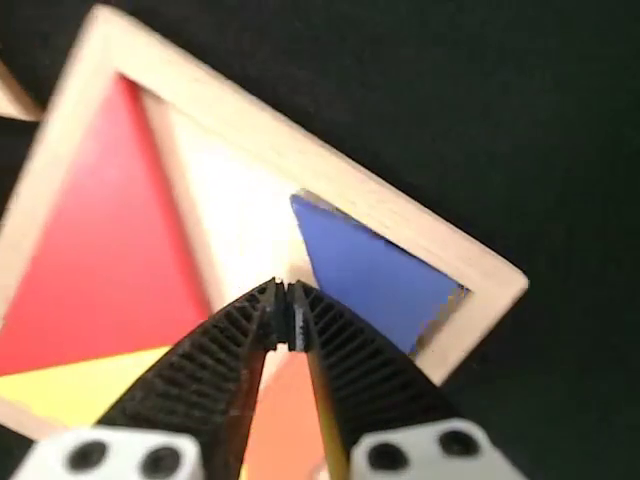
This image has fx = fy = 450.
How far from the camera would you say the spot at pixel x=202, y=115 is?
The depth is 11.1 centimeters.

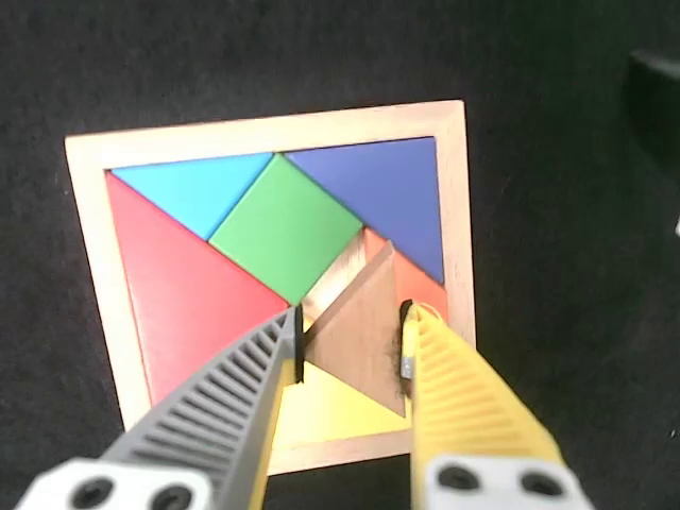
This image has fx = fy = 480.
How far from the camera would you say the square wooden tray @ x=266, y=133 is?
The depth is 15.2 centimeters.

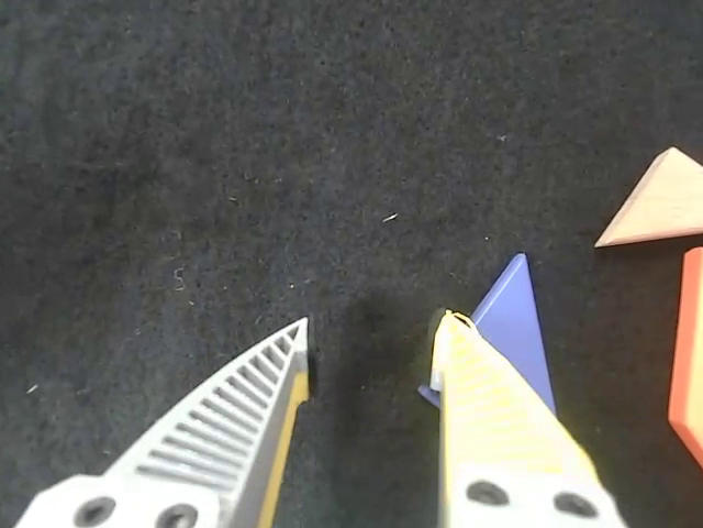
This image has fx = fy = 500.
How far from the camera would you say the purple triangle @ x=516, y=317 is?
The depth is 14.0 centimeters.

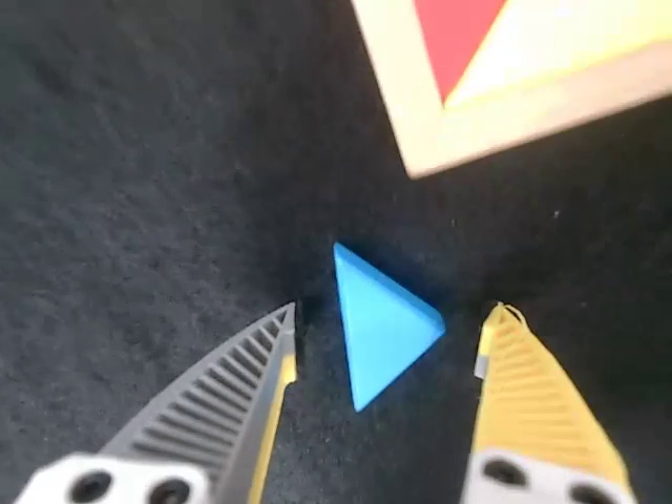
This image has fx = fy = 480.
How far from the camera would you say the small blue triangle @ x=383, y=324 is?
The depth is 11.9 centimeters.

